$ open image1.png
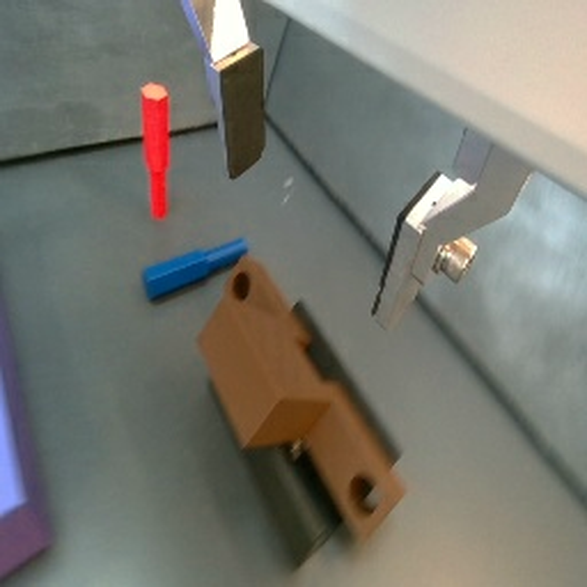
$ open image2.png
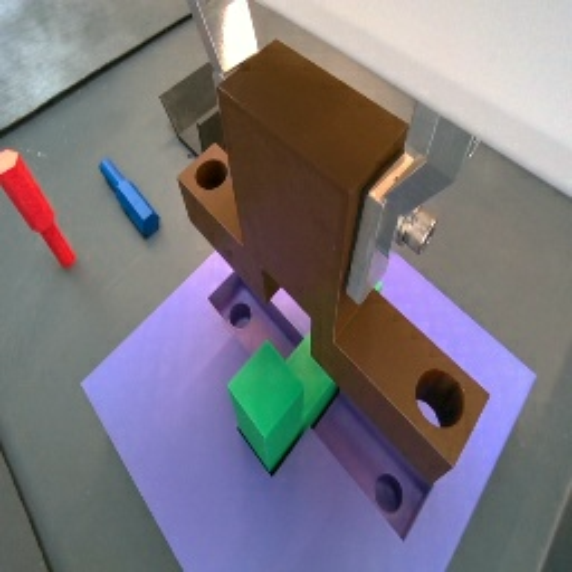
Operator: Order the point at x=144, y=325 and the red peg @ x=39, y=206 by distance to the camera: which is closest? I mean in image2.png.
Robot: It's the point at x=144, y=325.
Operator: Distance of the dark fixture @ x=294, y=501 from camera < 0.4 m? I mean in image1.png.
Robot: Yes
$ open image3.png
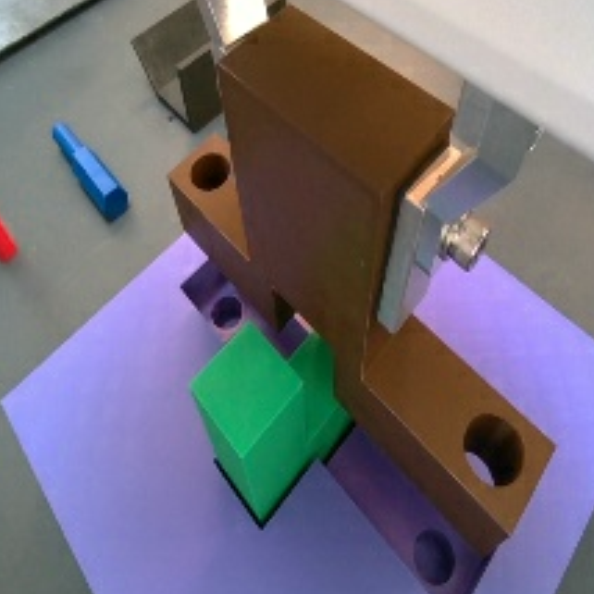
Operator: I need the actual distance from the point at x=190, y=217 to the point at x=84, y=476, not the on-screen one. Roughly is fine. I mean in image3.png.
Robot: 0.11 m or so.
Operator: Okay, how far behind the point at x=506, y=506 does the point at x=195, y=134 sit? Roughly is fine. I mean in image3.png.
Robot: 0.25 m, approximately.
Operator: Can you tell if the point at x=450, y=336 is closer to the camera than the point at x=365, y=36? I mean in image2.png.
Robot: No
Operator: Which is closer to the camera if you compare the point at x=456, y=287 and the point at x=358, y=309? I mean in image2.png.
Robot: It looks like the point at x=358, y=309 is nearer.
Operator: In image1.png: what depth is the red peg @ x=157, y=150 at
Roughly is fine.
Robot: It's 0.33 m away.
